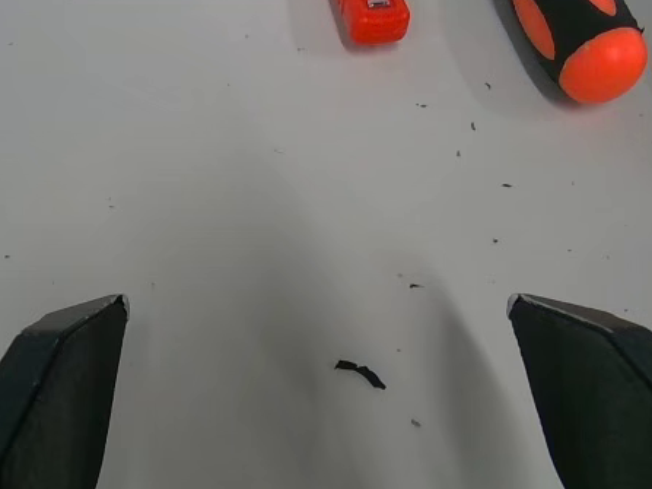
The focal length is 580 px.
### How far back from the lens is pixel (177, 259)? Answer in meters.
0.128

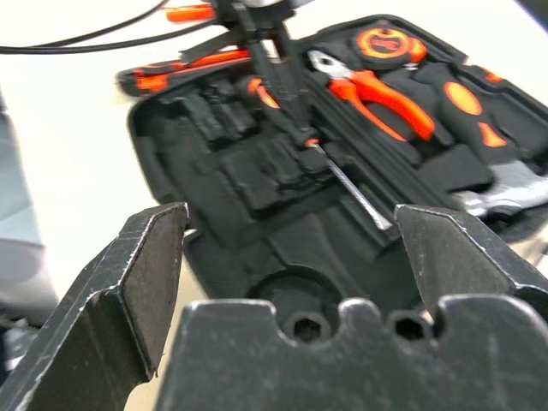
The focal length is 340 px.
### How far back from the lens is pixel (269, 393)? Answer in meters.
0.041

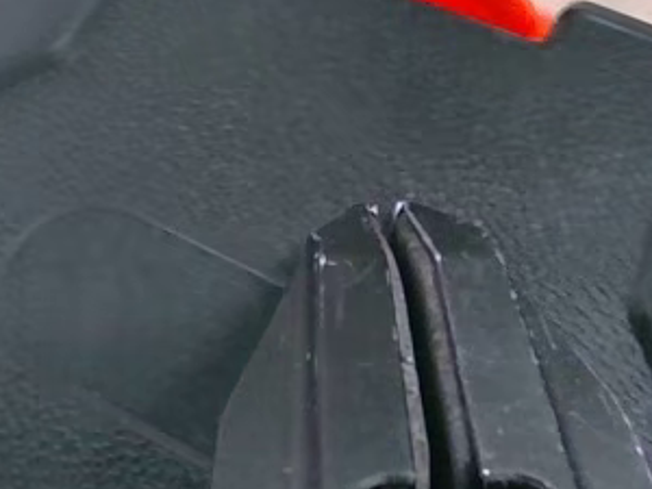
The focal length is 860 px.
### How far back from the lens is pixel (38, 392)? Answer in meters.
0.099

